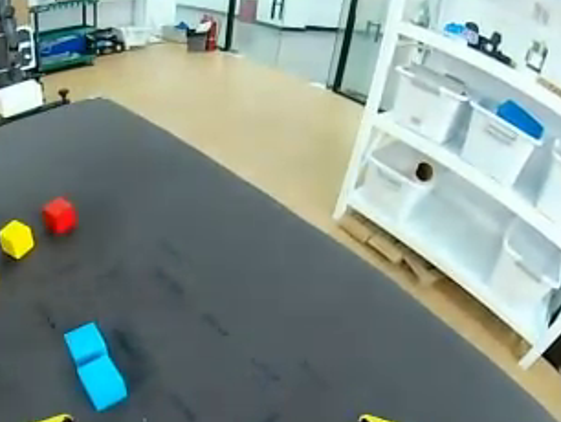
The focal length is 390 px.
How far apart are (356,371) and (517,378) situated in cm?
136.0

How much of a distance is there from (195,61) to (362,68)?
1.540 m

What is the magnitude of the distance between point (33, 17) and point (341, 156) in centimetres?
299.8

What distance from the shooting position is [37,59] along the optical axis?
105.19 inches

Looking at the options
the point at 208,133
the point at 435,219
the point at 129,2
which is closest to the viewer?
the point at 435,219

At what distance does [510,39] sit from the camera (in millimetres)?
1359

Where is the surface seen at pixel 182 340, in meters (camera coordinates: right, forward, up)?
(-0.092, 0.343, -0.121)

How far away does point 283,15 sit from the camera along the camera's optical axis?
3.391 metres

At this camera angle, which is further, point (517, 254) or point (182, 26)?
point (182, 26)

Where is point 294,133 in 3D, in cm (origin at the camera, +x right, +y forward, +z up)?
(9.6, 251.4, 51.3)

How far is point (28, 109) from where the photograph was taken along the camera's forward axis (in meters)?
1.956

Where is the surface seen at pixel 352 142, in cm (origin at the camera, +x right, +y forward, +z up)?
(49.6, 260.8, 47.9)

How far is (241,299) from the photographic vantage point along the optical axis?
399 millimetres

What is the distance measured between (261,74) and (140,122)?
9.679 feet

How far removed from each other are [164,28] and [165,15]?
0.503ft

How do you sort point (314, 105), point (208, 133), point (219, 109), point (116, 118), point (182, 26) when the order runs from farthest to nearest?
1. point (182, 26)
2. point (314, 105)
3. point (219, 109)
4. point (208, 133)
5. point (116, 118)

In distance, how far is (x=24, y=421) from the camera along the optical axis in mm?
236

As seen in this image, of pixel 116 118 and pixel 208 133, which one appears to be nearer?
pixel 116 118

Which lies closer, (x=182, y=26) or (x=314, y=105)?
(x=314, y=105)

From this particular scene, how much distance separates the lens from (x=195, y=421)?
0.917ft

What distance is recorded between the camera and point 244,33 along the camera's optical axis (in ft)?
12.126

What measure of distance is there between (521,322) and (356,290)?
49.80 inches

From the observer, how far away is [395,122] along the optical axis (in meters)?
1.472
